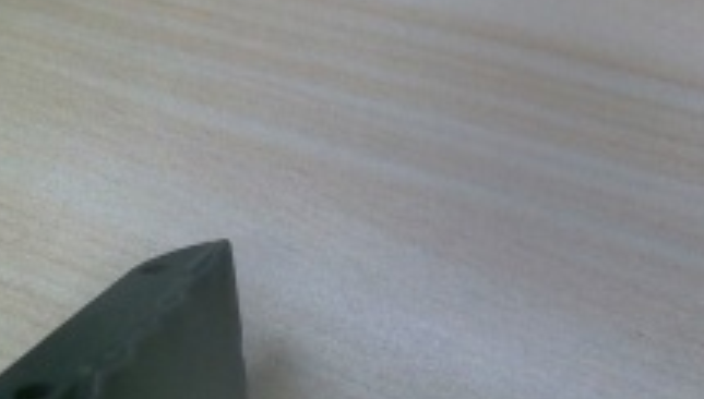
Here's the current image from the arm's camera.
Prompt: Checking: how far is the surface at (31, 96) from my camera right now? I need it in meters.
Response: Approximately 0.142 m

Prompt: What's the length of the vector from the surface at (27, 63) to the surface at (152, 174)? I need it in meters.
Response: Approximately 0.038 m

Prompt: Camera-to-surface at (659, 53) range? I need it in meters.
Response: Approximately 0.127 m

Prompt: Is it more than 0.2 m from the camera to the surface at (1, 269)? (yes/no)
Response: No

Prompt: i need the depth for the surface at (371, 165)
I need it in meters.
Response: Approximately 0.123 m

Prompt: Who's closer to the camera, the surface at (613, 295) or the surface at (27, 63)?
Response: The surface at (613, 295)

